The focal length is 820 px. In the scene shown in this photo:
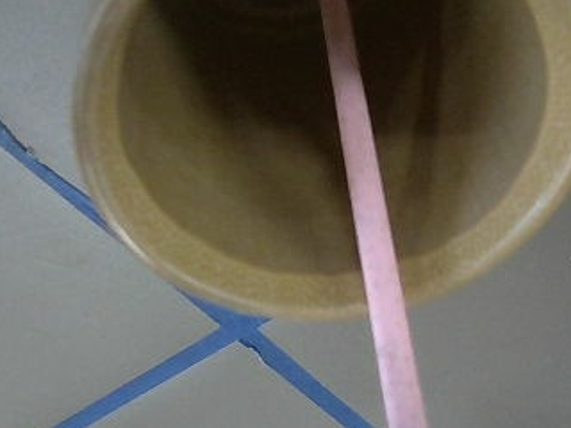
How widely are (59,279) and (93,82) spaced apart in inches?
8.02

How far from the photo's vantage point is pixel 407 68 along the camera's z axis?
0.195 m

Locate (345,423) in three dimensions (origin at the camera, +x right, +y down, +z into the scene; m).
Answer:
(0.029, 0.100, 0.388)

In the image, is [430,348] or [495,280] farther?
[430,348]

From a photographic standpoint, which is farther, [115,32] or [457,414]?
[457,414]

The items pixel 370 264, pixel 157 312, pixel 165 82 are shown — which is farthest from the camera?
pixel 157 312

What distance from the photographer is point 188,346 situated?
1.126ft

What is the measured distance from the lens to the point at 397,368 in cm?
14.1

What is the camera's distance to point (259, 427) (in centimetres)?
38.4

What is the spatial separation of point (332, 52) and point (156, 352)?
0.210 m

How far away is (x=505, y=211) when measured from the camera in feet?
0.482

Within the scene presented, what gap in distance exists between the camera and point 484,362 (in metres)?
0.370

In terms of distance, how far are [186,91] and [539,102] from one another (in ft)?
0.249

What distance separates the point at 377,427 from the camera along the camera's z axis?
393 mm

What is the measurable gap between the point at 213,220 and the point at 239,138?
0.106 ft

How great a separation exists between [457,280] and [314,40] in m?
0.096

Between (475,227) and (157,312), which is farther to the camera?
(157,312)

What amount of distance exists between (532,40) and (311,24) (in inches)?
3.93

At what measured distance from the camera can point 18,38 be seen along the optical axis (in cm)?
25.1

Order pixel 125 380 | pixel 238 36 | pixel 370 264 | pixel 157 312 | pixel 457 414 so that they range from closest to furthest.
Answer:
pixel 370 264 → pixel 238 36 → pixel 157 312 → pixel 125 380 → pixel 457 414

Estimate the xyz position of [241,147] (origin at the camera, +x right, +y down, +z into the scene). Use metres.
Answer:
(-0.009, -0.014, 0.179)

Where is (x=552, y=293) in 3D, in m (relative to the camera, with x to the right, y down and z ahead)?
(0.113, 0.034, 0.344)

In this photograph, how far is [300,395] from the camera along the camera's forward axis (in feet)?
1.216
